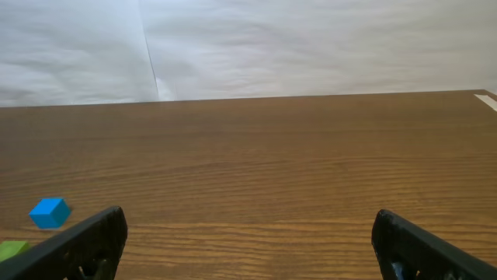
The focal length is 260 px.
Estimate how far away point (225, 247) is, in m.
0.28
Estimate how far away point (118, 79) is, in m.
0.62
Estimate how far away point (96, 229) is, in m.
0.08
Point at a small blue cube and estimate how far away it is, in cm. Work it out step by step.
Location: (49, 215)
Edge pixels: (39, 202), (62, 224)
Span in pixels = sqrt((62 - 39)^2 + (224 - 202)^2) = 32 px
True span ≈ 4.1 cm
Depth = focal length * true span / span in pixels = 260 * 4.1 / 32 = 33.3 cm
